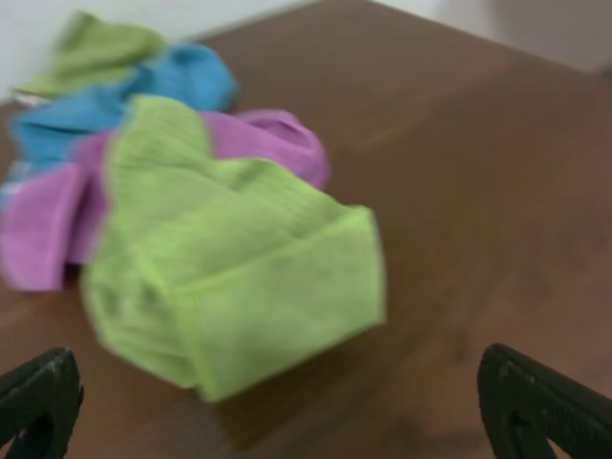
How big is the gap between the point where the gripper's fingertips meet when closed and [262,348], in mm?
116

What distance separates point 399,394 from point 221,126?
0.222 meters

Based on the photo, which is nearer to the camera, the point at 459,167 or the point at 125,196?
the point at 125,196

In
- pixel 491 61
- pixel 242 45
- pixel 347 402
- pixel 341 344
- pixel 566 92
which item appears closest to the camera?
pixel 347 402

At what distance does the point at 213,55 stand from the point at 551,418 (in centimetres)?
40.4

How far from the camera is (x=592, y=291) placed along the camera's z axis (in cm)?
26.0

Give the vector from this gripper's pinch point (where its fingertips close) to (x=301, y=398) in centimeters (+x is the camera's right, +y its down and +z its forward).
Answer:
(0.5, 5.5, 12.4)

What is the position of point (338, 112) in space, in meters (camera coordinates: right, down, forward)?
(0.031, -0.115, 0.409)

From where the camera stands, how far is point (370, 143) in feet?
1.222

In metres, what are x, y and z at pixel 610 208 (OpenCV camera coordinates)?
(0.213, -0.015, 0.307)

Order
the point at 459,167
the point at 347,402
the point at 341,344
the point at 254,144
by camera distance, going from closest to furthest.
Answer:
the point at 347,402
the point at 341,344
the point at 254,144
the point at 459,167

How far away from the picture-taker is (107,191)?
0.852 ft

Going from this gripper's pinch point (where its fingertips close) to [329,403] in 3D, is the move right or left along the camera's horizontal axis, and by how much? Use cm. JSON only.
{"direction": "right", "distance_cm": 2.0}

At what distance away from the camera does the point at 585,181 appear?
32.8 cm

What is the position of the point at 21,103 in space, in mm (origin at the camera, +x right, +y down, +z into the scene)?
(-334, -147, 455)

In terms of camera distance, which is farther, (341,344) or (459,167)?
(459,167)

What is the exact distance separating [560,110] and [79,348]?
440 mm

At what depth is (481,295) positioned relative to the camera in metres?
0.261

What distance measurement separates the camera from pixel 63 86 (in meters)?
0.410

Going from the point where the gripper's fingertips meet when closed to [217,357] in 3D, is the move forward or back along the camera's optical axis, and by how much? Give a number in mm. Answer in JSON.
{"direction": "forward", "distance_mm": 105}

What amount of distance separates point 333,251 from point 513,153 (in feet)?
0.679

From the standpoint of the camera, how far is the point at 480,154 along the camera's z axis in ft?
1.167

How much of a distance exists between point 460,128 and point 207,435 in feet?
1.066

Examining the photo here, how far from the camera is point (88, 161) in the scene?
0.867ft

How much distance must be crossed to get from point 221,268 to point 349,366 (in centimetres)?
8.9

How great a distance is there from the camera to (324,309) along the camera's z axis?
0.224 m
